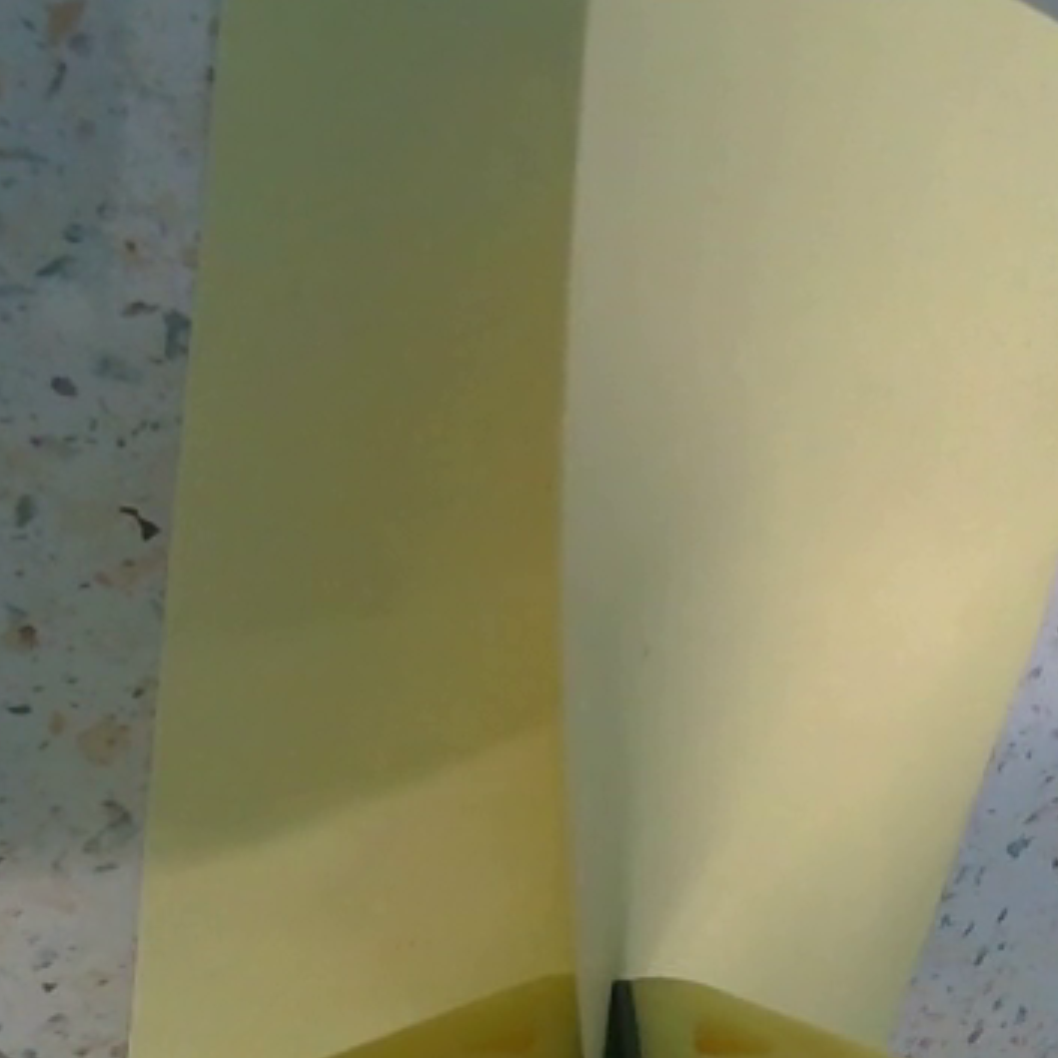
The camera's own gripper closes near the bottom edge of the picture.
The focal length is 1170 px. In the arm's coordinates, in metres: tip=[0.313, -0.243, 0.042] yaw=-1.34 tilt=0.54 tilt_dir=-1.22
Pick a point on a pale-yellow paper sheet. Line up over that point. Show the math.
Pale-yellow paper sheet: at (855, 256)
Spot straight below the gripper: (460, 834)
Error right in the image ≈ 0.045 m
Error up in the image ≈ 0.054 m
Image right, in the arm's axes = (cos(yaw), sin(yaw)) = (cos(-1.34), sin(-1.34)) = (0.229, -0.973)
Image up, in the arm's axes = (-sin(yaw), cos(yaw)) = (0.973, 0.229)
Move = error right × image right + error up × image up = 0.045 × (0.229, -0.973) + 0.054 × (0.973, 0.229) = (0.063, -0.031) m
New position = tip + move = (0.313, -0.243) + (0.063, -0.031) = (0.376, -0.274) m
Length of the move = √(0.063² + (-0.031)²) = 0.070 m
Lined up before moving (within 0.02 m)? 0.070 ≥ 0.02, so no
